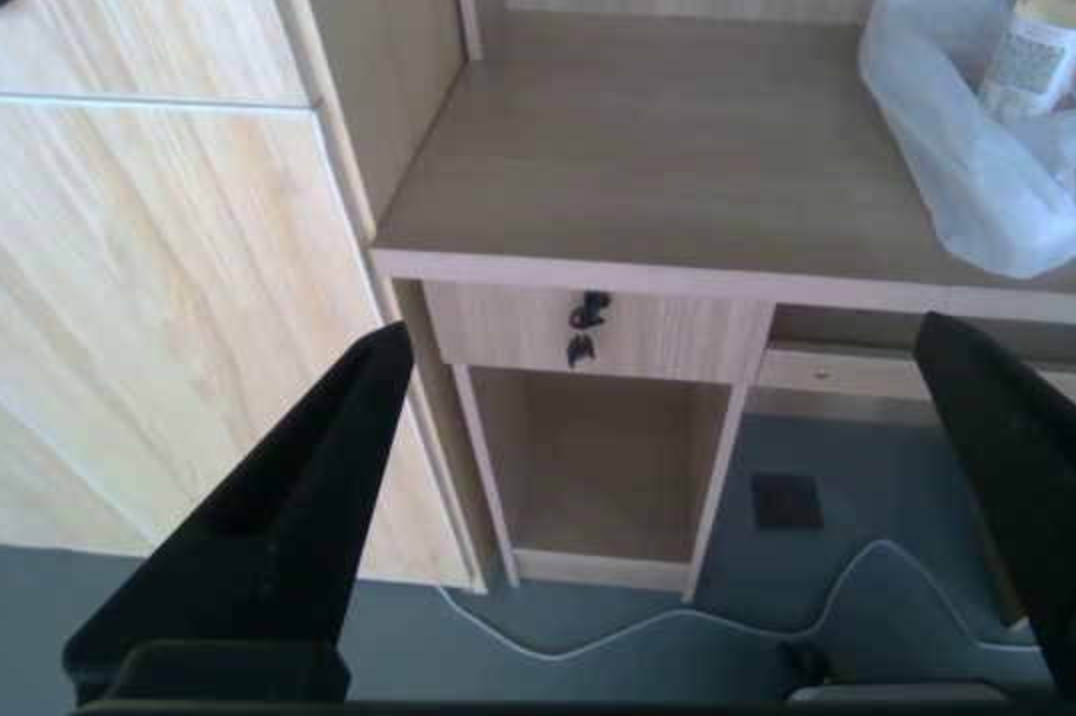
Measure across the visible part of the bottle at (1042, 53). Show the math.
True span ≈ 5.9 cm
Opposite edges: (1003, 36), (1074, 67)
Span in the image = √((1074 − 1003)² + (67 − 36)²) = 77 px
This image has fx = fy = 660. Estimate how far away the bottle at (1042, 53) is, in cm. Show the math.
Distance from the camera = focal length × true span ÷ span in the image = 660 × 5.9 ÷ 77 = 50.6 cm
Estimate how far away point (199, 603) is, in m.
0.074
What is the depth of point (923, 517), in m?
1.129
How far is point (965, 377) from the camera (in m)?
0.114
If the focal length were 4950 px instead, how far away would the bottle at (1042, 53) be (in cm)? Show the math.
Distance from the camera = focal length × true span ÷ span in the image = 4950 × 5.9 ÷ 77 = 379.3 cm
